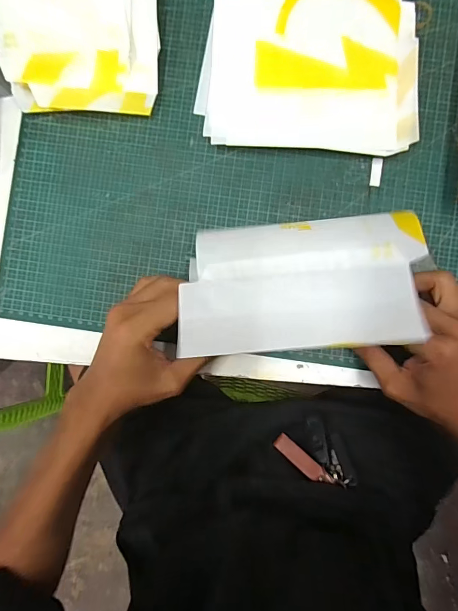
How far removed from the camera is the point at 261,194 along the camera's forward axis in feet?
1.200

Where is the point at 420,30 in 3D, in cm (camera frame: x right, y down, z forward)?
(19.0, -27.3, 36.0)

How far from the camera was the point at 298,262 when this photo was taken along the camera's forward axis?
0.282 metres

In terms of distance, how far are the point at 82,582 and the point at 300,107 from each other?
1.330 meters

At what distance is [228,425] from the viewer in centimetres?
48.4

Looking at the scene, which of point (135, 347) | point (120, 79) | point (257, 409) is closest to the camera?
point (135, 347)

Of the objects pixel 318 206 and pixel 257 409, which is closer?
pixel 318 206

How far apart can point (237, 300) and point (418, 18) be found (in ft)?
1.133

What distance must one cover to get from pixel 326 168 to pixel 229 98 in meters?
0.116

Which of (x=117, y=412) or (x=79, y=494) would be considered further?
(x=79, y=494)

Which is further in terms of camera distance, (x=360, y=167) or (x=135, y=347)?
(x=360, y=167)

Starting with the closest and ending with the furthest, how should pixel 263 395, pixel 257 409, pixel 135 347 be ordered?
pixel 135 347 → pixel 257 409 → pixel 263 395

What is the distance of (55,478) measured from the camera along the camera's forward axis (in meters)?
0.317

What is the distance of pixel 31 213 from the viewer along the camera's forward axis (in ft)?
1.238

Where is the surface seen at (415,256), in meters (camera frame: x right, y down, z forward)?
(0.141, -0.037, 0.279)

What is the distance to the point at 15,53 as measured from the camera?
0.336m

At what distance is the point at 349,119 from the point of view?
14.04 inches

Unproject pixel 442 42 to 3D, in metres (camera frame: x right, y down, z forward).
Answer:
(0.210, -0.259, 0.357)

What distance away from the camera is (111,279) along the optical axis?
0.374 meters

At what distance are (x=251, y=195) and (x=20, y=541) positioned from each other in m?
0.360

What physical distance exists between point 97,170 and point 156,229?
85mm

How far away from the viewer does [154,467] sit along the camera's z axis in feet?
1.512

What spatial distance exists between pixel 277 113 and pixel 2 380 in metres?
1.074
